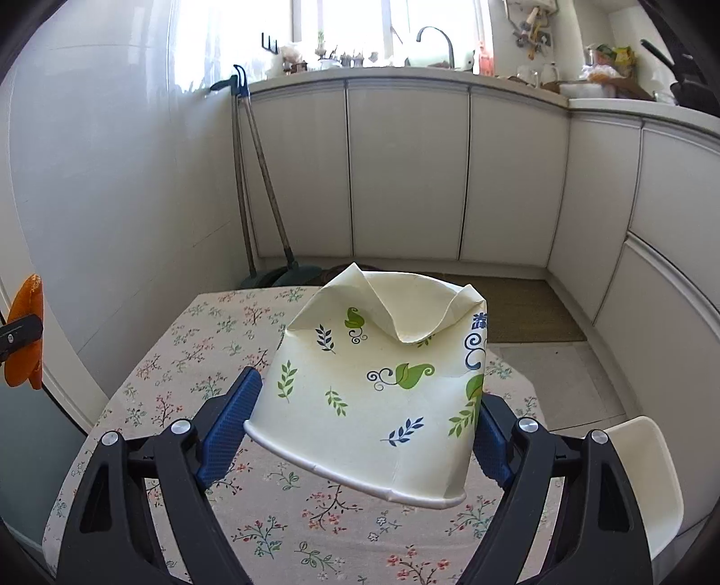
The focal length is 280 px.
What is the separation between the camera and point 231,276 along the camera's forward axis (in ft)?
2.922

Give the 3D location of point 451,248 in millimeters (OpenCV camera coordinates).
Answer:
(360, -182, 977)

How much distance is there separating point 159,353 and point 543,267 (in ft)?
4.167

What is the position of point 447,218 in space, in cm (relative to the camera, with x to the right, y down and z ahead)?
(32.9, -27.9, 91.4)

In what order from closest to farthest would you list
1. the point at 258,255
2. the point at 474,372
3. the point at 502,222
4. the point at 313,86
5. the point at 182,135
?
the point at 474,372 < the point at 182,135 < the point at 313,86 < the point at 502,222 < the point at 258,255

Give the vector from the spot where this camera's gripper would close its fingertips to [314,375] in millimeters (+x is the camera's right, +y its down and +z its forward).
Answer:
(-15, -10, -36)

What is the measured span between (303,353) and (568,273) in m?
1.056

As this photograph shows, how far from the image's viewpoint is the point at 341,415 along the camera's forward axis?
0.278 feet

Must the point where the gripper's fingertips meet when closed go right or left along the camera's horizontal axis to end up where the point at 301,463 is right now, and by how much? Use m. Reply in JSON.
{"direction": "left", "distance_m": 0.018}

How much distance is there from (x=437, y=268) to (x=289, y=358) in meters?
1.024

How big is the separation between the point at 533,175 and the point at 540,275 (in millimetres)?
432

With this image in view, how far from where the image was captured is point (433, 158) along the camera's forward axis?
803mm

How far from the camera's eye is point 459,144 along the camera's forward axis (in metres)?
0.760

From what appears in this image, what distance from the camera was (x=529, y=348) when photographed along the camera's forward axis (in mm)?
706

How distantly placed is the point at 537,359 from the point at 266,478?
758mm

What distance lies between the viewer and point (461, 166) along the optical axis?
802 mm

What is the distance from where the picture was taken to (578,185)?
0.661 meters

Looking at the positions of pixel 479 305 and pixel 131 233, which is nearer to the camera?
pixel 479 305

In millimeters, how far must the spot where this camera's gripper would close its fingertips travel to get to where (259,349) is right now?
291

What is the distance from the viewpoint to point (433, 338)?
97mm

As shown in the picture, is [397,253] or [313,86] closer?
[313,86]

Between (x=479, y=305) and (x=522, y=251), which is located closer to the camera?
(x=479, y=305)

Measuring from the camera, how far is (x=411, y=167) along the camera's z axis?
831 mm

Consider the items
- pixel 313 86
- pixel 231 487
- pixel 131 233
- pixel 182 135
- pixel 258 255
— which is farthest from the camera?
pixel 258 255

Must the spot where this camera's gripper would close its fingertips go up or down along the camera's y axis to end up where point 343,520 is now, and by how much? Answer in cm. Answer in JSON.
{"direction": "down", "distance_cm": 16.9}

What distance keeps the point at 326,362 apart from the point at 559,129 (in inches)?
43.38

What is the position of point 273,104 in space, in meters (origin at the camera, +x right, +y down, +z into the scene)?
(-0.276, -0.661, 0.750)
